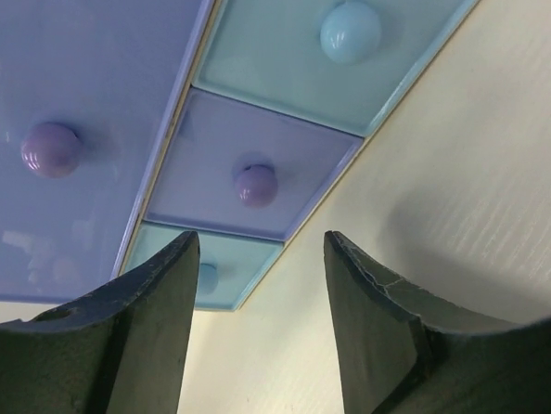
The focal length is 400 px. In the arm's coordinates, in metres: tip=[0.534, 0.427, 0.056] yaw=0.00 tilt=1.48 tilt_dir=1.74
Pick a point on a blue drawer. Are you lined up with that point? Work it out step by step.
Blue drawer: at (48, 51)
Spot straight below the gripper: (349, 256)
Offset right in the picture: about 0.018 m (measured in the arm's xy plane; from this camera angle, the point appears left of the landing spot)
Offset up in the picture: about 0.037 m
Picture right, in the arm's axes = (cos(yaw), sin(yaw)) = (cos(0.00), sin(0.00)) = (1.000, 0.000)
Picture up, in the arm's axes = (-sin(yaw), cos(yaw)) = (0.000, 1.000)
Move = offset right * picture right + offset up * picture up = 0.018 * (1.000, 0.000) + 0.037 * (0.000, 1.000) = (0.018, 0.037) m
New position = tip + move = (0.534, 0.427) + (0.018, 0.037) = (0.552, 0.464) m
Distance to move = sqrt(0.018^2 + 0.037^2) = 0.041 m
Lined up (within 0.02 m)? 0.041 >= 0.02, so no
